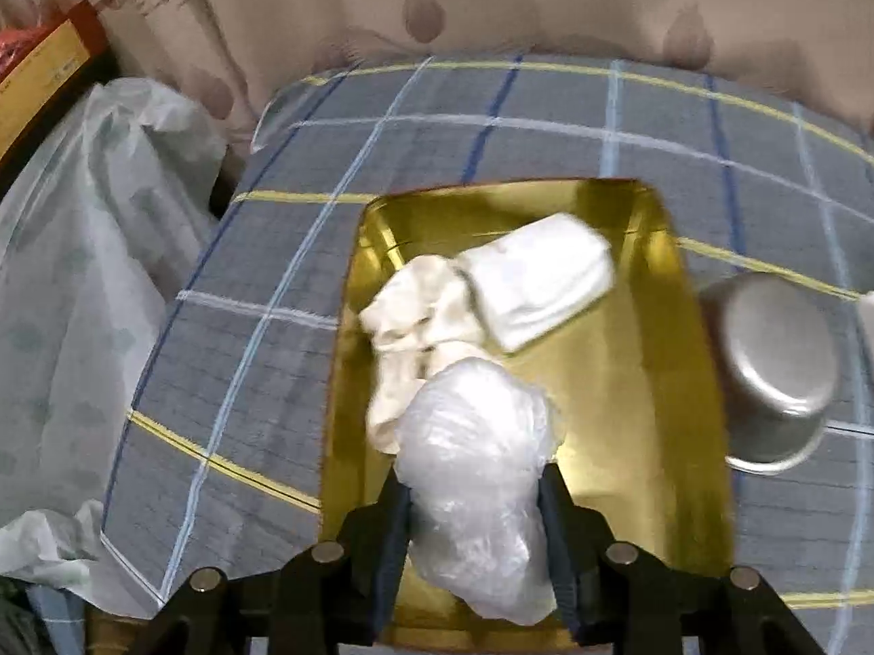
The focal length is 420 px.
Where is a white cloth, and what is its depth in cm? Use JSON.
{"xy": [550, 268], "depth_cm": 21.7}
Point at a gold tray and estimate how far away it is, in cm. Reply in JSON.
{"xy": [629, 372], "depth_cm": 21.9}
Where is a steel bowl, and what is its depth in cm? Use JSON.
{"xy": [772, 342], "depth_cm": 17.4}
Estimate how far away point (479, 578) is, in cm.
10.0
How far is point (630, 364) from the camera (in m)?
0.221
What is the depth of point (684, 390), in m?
0.192
